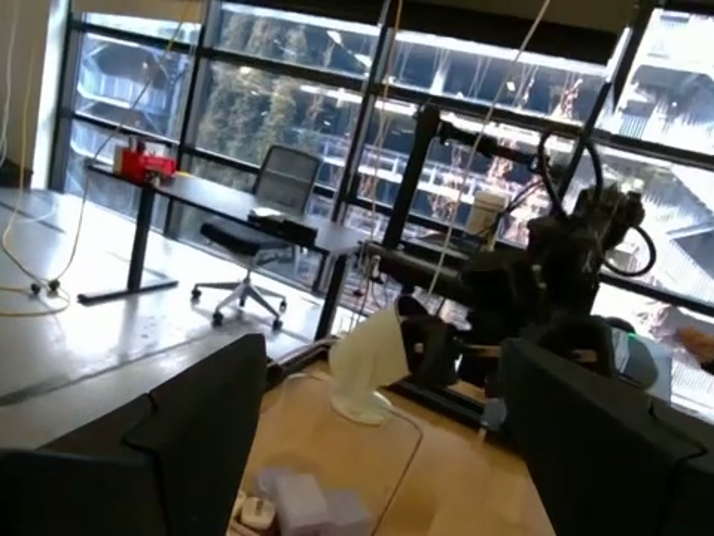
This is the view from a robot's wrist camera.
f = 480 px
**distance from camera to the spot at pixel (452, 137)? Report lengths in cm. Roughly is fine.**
133 cm

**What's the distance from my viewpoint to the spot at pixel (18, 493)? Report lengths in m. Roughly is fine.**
0.04 m

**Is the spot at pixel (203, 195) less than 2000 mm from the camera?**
no

